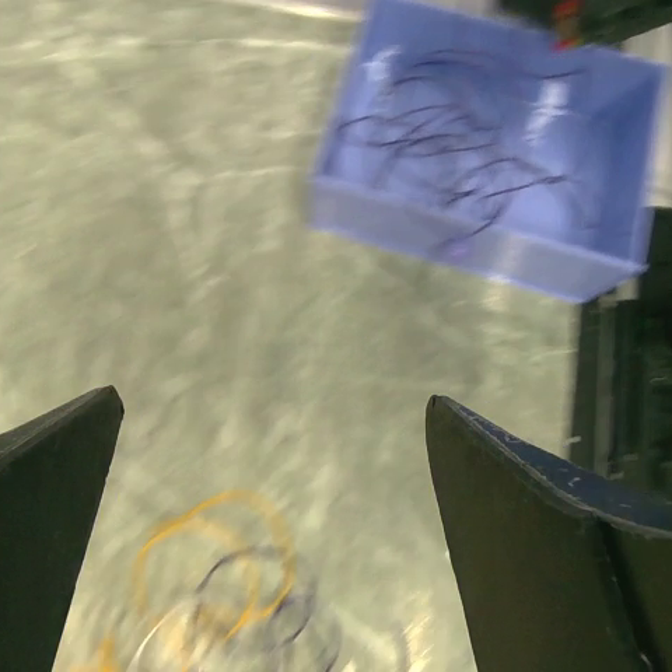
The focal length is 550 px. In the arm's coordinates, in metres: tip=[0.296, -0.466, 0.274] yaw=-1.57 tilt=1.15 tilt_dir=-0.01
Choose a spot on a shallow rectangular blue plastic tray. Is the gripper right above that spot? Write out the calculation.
Shallow rectangular blue plastic tray: pixel (566, 217)
Where the gripper would land: (283, 457)
Offset right in the image ~ 0.226 m
Offset up in the image ~ 0.190 m
Image right, in the arm's axes = (cos(yaw), sin(yaw)) = (cos(-1.57), sin(-1.57)) = (0.001, -1.000)
Image up, in the arm's axes = (-sin(yaw), cos(yaw)) = (1.000, 0.001)
Move = offset right * image right + offset up * image up = 0.226 * (0.001, -1.000) + 0.190 * (1.000, 0.001) = (0.190, -0.226) m
New position = tip + move = (0.296, -0.466) + (0.190, -0.226) = (0.486, -0.692) m
Length of the move = sqrt(0.190**2 + (-0.226)**2) = 0.295 m
Lined up (within 0.02 m)? 0.295 >= 0.02, so no
